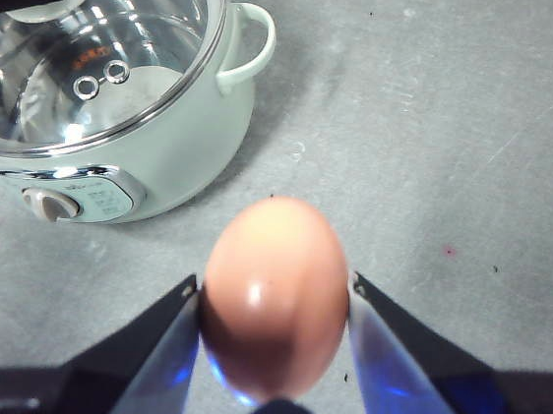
Is pixel (359, 230) set back farther from the camera than pixel (11, 173)? Answer: yes
Is pixel (398, 264) set back farther from the camera than pixel (436, 30)? Answer: no
Is pixel (36, 128) set back farther from the camera than pixel (457, 391)? Answer: yes
If you measured straight from pixel (457, 391) to pixel (11, 173) with a ruler, what would you get? (Unit: millimetres) Answer: ~315 mm
